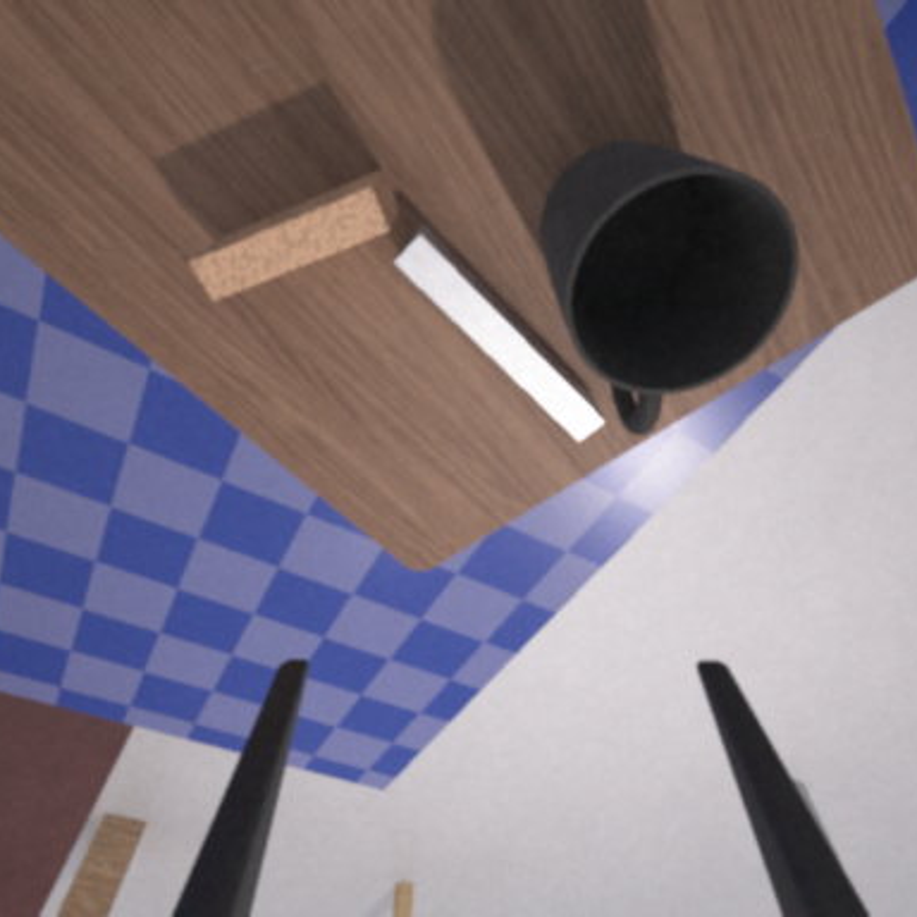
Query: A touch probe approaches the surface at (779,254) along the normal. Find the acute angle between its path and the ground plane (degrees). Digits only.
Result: 1
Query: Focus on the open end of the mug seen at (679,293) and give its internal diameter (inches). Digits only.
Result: 2.9
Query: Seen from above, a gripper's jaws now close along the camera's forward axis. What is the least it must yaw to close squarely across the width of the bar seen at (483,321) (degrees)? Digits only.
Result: 45
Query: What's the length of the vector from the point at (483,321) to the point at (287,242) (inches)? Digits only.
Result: 3.8
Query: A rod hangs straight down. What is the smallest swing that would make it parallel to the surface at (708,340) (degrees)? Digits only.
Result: 0
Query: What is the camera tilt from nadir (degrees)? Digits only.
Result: 35
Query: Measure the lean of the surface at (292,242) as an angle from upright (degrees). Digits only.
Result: 90
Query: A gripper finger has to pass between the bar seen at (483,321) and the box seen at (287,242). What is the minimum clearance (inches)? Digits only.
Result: 0.5
